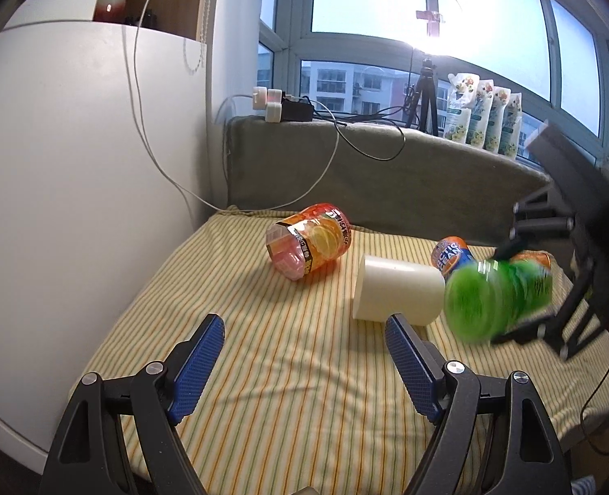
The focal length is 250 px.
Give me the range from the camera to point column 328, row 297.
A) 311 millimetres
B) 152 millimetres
A
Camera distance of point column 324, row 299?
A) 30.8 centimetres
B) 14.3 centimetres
A
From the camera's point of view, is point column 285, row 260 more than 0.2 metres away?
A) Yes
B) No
A
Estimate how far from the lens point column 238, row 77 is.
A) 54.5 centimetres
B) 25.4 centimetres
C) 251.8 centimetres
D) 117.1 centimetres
A
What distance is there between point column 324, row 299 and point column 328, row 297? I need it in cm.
0.7 centimetres
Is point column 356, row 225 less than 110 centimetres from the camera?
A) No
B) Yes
B
